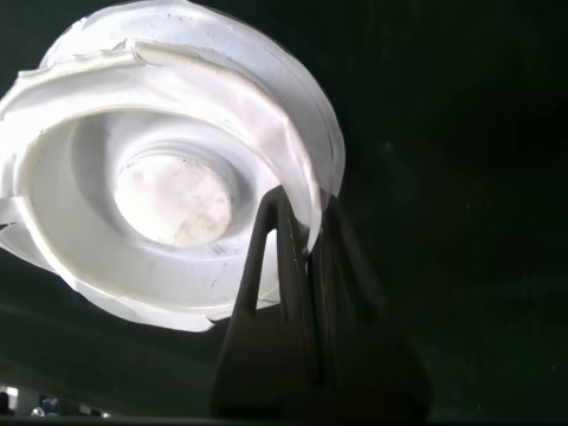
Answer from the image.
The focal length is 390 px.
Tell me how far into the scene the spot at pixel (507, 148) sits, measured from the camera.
about 12.8 cm
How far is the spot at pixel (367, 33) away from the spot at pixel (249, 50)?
about 3.5 cm
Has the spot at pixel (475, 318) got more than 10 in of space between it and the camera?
no
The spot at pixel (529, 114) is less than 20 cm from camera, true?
yes
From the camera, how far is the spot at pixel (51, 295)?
about 21.6 cm
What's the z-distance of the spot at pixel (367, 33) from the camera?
about 11.3 cm
